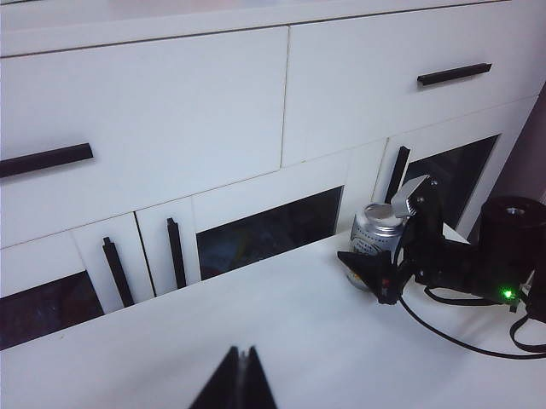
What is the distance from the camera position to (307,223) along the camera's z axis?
65.5 centimetres

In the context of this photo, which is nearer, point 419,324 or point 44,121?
point 44,121

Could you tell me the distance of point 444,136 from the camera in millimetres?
705

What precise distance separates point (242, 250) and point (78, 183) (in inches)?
10.72

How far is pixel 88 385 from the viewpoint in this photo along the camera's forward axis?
1.374ft

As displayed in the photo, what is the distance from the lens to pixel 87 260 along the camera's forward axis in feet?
1.547

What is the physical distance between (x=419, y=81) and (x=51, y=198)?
0.504 metres

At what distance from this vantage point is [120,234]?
18.66 inches

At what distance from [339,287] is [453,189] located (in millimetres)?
466

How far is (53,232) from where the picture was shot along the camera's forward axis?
0.427 m

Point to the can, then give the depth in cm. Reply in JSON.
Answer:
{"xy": [375, 241], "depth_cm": 46.8}

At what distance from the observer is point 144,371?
43.4 cm

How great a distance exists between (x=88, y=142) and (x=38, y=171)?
0.178ft

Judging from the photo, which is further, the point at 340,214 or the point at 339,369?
the point at 340,214

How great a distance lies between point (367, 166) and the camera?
25.22 inches

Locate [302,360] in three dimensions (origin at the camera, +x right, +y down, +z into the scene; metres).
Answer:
(0.026, 0.181, 0.452)

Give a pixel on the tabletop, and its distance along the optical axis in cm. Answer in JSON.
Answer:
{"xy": [214, 333], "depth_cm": 47.3}

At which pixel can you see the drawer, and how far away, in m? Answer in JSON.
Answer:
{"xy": [146, 128], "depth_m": 0.406}

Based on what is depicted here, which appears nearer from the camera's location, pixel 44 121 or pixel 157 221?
pixel 44 121

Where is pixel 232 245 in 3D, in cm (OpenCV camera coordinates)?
(-7.3, 6.2, 59.2)
